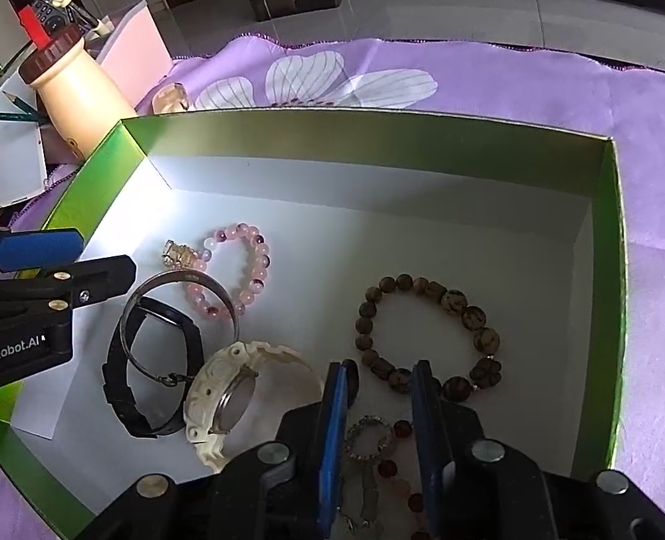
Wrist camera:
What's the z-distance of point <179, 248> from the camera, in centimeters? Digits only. 23.6
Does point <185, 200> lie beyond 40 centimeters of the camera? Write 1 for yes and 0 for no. 0
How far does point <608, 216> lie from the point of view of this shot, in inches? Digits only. 4.8
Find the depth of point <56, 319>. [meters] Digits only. 0.118
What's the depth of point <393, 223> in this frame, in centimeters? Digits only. 21.9
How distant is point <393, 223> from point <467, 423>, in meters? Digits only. 0.149
